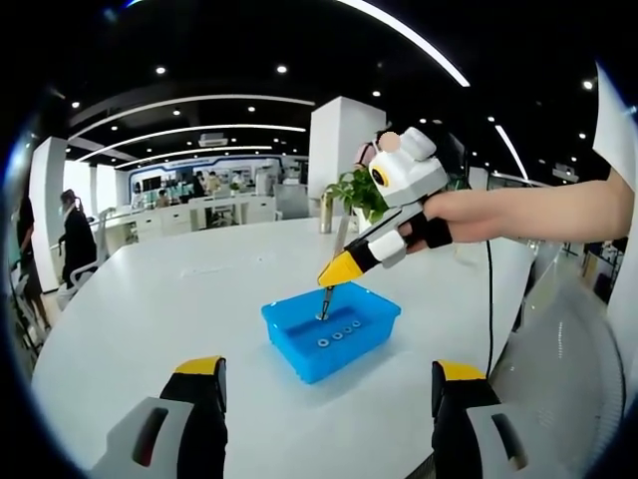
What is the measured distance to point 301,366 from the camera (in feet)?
0.701

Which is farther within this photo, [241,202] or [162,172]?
[162,172]

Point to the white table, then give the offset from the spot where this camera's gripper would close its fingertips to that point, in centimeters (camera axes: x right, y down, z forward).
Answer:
[179, 290], offset (-36.0, 1.6, 28.3)

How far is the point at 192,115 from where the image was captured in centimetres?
269.3

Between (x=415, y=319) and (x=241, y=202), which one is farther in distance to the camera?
(x=241, y=202)

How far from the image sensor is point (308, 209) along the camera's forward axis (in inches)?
110.68

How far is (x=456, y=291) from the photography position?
0.455 meters

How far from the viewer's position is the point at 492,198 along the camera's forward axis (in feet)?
0.553

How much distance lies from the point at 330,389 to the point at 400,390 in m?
0.086

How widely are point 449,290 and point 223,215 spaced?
182.72 inches

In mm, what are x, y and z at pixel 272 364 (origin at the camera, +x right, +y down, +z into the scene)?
(-79, 142, 251)

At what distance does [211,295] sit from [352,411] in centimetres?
36.1

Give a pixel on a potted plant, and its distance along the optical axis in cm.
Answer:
(358, 195), 74.1 cm

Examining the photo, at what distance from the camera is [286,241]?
78.4 centimetres

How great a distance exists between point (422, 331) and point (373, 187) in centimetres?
53.5

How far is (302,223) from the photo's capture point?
114.7 cm

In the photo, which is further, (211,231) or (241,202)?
(241,202)

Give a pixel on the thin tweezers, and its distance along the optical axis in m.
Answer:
(325,302), 0.242 m

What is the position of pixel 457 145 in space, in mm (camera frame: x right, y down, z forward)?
(1242, -1129, 1589)

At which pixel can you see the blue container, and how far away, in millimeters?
(329, 333), 316 millimeters

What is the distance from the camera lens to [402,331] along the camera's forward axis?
326mm
